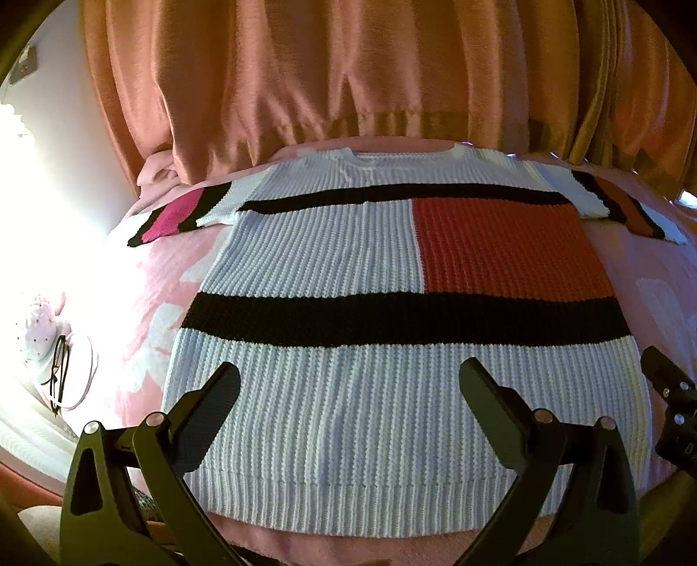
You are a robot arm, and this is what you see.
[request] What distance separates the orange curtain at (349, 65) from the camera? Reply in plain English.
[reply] Close to 37.4 cm.
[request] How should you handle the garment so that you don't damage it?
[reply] Grip it gently by the edge and move it slowly so the knit doesn't snag or stretch.
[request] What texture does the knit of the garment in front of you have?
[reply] It has a ribbed knit texture with raised lines running up and down.
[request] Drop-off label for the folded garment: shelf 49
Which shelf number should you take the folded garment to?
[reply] Shelf 49
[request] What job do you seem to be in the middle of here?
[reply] I seem to be folding or smoothing out a knitted sweater laid flat on a bed-like surface.
